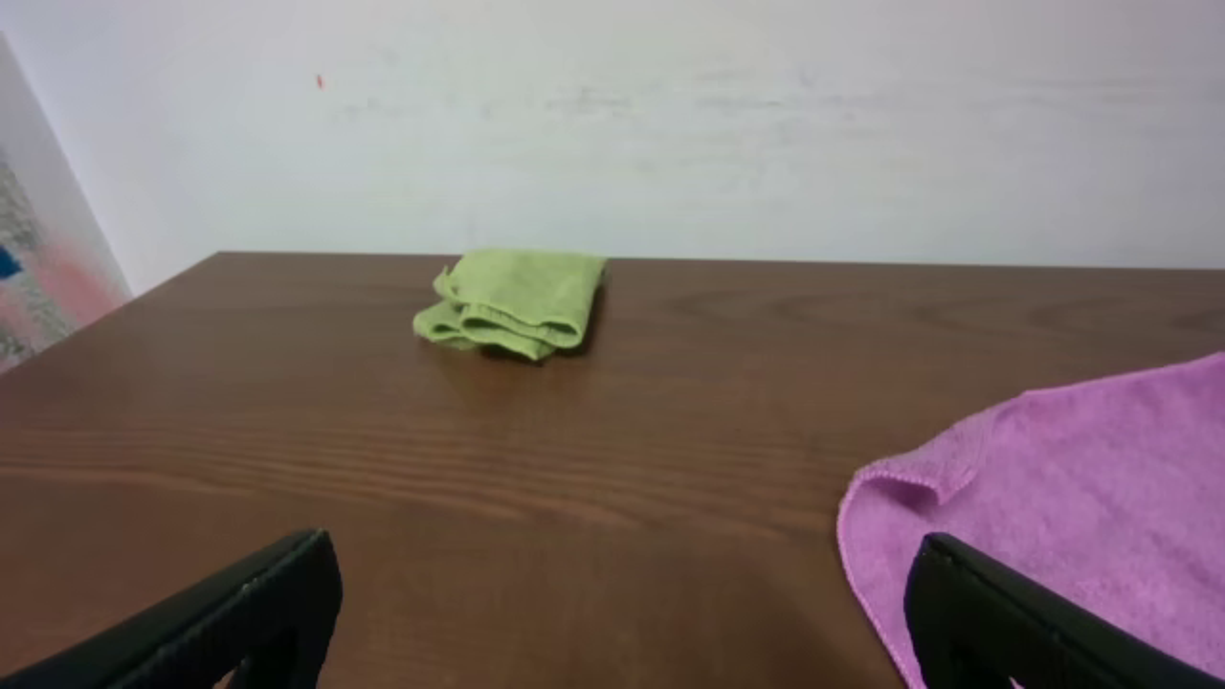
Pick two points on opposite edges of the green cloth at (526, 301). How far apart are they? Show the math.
Real size: about 12.6 cm
Edge pixels: (434, 288), (588, 311)
Apparent size = sqrt((588 - 434)^2 + (311 - 288)^2) = 156 px
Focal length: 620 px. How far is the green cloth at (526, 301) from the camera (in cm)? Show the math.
Distance from the camera = focal length * real size / apparent size = 620 * 12.6 / 156 = 50.1 cm
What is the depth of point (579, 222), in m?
0.65
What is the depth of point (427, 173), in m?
0.65
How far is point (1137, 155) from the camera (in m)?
0.54
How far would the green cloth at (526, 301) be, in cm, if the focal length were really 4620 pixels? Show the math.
Distance from the camera = focal length * real size / apparent size = 4620 * 12.6 / 156 = 373.2 cm
